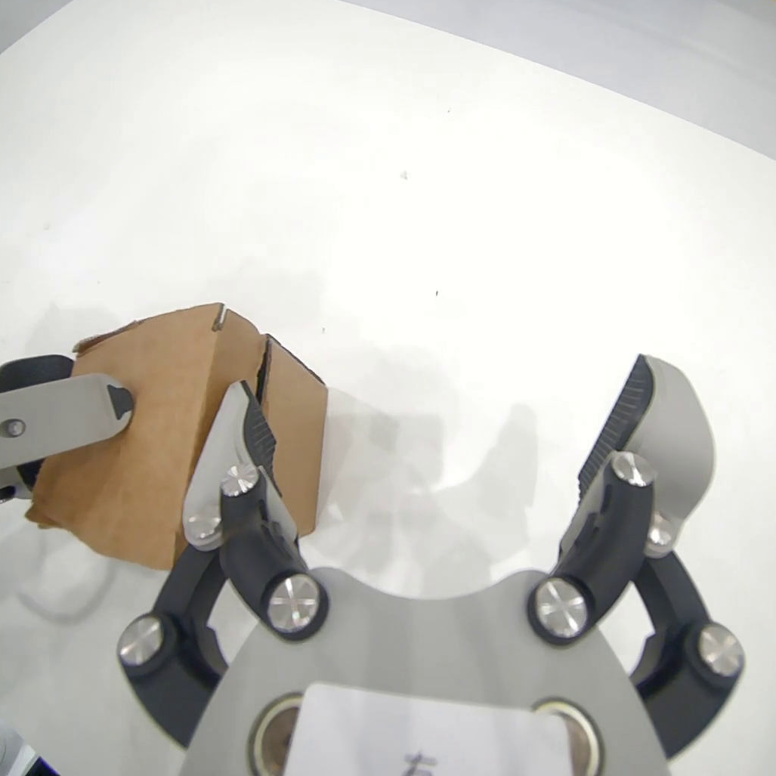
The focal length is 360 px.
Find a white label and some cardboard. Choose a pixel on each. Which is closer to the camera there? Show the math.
White label: pixel (346, 730), depth ≈ 4.4 cm
Cardboard: pixel (118, 492), depth ≈ 11.0 cm
Comparison: 4.4 < 11.0
Answer: white label
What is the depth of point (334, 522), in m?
0.192
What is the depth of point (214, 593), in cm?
7.4
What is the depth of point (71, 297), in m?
0.233
